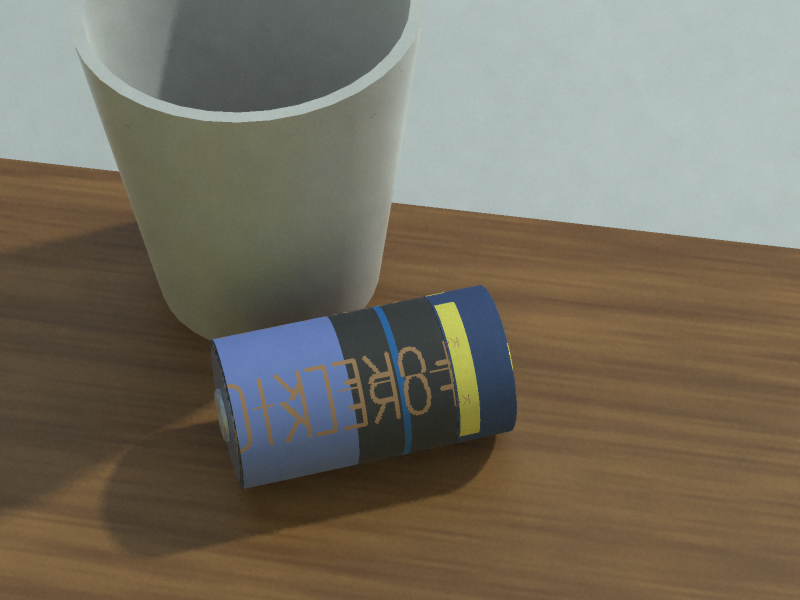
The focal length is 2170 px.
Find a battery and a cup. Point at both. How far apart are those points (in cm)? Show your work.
Battery: at (363, 385), depth ~ 45.6 cm
Cup: at (254, 177), depth ~ 45.0 cm
Difference in the image plane ~ 4.9 cm
Depth difference = 45.6 - 45.0 = 0.6 cm
Total distance = sqrt(difference in the image plane**2 + depth difference**2) = sqrt(4.9**2 + 0.6**2) = 4.9 cm
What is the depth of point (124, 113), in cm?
44.7
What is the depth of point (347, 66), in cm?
50.3
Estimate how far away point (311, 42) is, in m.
0.505
